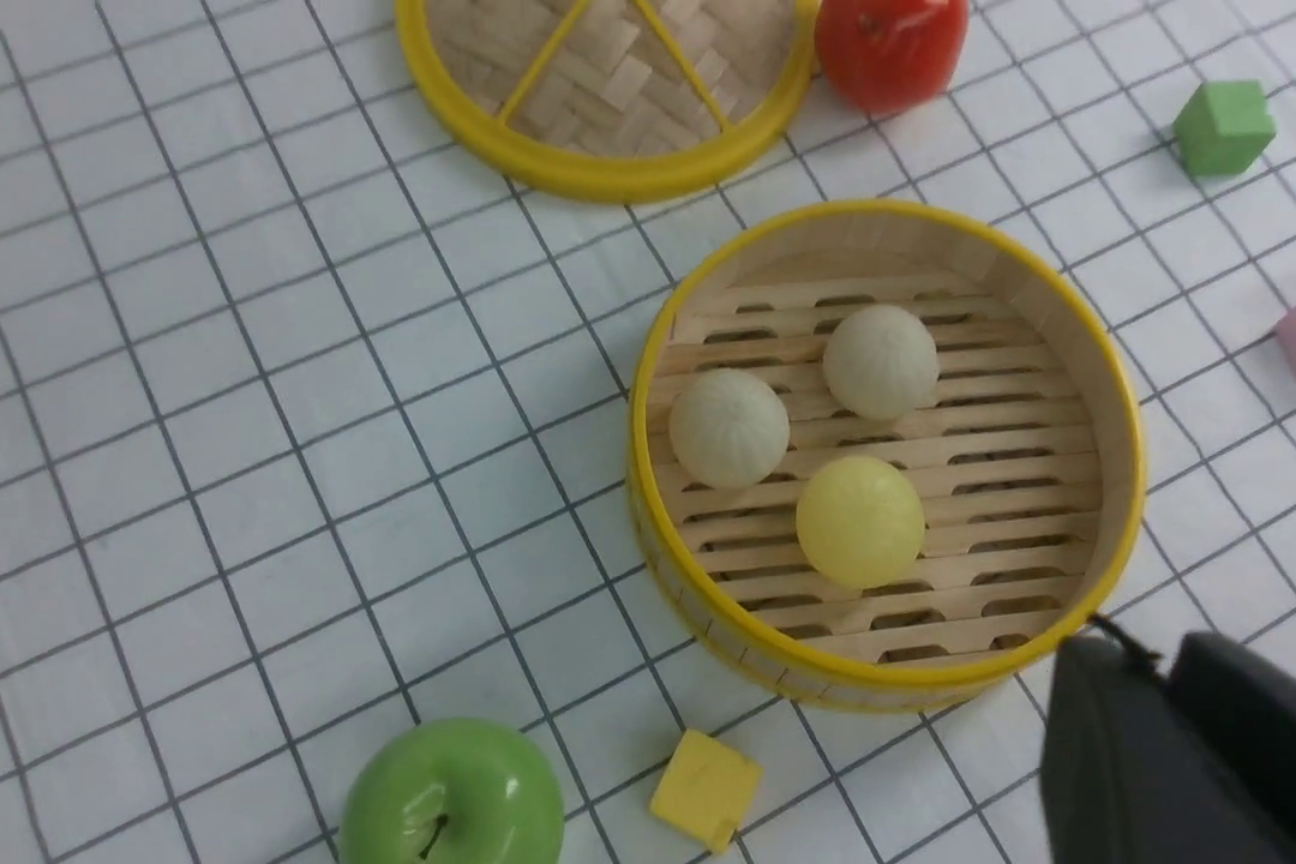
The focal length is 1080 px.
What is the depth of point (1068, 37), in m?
0.618
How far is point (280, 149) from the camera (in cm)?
54.6
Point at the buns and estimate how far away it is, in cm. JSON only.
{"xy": [729, 426], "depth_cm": 44.7}
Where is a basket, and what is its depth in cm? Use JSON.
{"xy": [1123, 396], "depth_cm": 47.2}
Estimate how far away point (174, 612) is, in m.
0.461
